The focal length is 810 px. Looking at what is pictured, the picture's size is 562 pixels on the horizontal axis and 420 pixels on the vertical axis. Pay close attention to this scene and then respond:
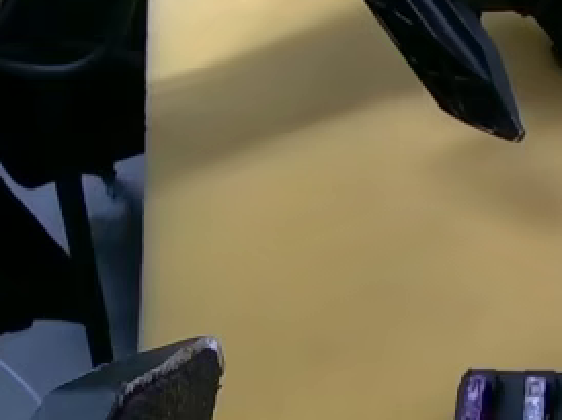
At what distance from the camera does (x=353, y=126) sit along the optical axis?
326 millimetres

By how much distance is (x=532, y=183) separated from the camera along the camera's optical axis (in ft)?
0.90

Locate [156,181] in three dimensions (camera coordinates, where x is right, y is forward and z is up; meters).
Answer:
(-0.051, 0.347, 0.011)

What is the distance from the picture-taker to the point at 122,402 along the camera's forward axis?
7.6cm

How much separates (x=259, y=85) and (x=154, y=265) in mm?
101

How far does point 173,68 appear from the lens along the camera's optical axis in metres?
0.40

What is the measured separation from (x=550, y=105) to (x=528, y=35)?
45mm

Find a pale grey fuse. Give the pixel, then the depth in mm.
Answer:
(536, 406), 184 mm

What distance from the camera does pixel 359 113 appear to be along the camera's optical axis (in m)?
0.33

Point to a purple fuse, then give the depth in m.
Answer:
[476,406], 0.191 m

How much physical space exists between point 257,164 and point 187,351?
235 mm

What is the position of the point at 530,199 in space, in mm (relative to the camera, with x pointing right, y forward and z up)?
(86, 269, 4)

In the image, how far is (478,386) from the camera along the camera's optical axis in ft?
0.64

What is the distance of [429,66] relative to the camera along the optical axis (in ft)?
0.90

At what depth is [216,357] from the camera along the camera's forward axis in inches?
4.20
